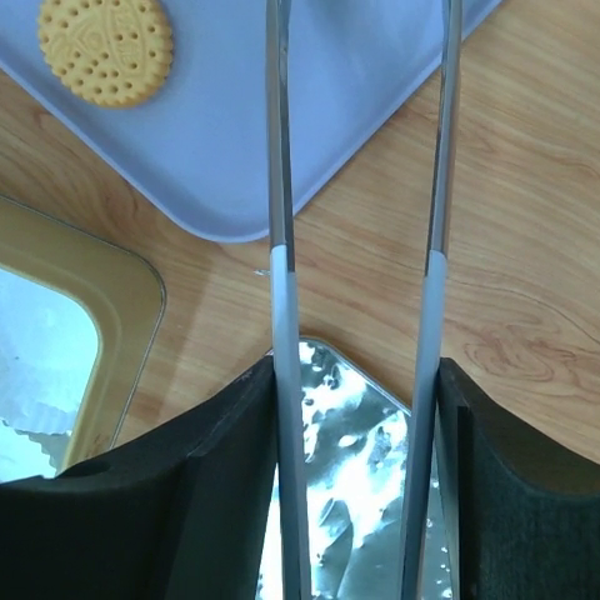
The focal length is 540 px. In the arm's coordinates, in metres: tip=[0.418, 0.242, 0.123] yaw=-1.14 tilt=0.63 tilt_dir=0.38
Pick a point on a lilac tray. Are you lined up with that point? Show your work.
Lilac tray: at (184, 144)
Spot straight below the gripper: (359, 289)
Error right in the picture ~ -0.072 m
Error up in the picture ~ 0.063 m
Picture right, in the arm's axes = (cos(yaw), sin(yaw)) = (cos(-1.14), sin(-1.14)) = (0.418, -0.909)
Picture up, in the arm's axes = (-sin(yaw), cos(yaw)) = (0.909, 0.418)
Move = error right * picture right + error up * picture up = -0.072 * (0.418, -0.909) + 0.063 * (0.909, 0.418) = (0.027, 0.092) m
New position = tip + move = (0.418, 0.242) + (0.027, 0.092) = (0.445, 0.334) m
Distance to move = sqrt(0.027**2 + 0.092**2) = 0.096 m
Lined up (within 0.02 m)? 0.096 >= 0.02, so no
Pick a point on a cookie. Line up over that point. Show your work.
Cookie: at (103, 36)
Spot straight below the gripper: (359, 289)
Error right in the picture ~ -0.096 m
Error up in the picture ~ 0.102 m
Picture right, in the arm's axes = (cos(yaw), sin(yaw)) = (cos(-1.14), sin(-1.14)) = (0.418, -0.909)
Picture up, in the arm's axes = (-sin(yaw), cos(yaw)) = (0.909, 0.418)
Move = error right * picture right + error up * picture up = -0.096 * (0.418, -0.909) + 0.102 * (0.909, 0.418) = (0.053, 0.130) m
New position = tip + move = (0.418, 0.242) + (0.053, 0.130) = (0.471, 0.372) m
Distance to move = sqrt(0.053**2 + 0.130**2) = 0.140 m
Lined up to begin with (within 0.02 m)? 0.140 >= 0.02, so no
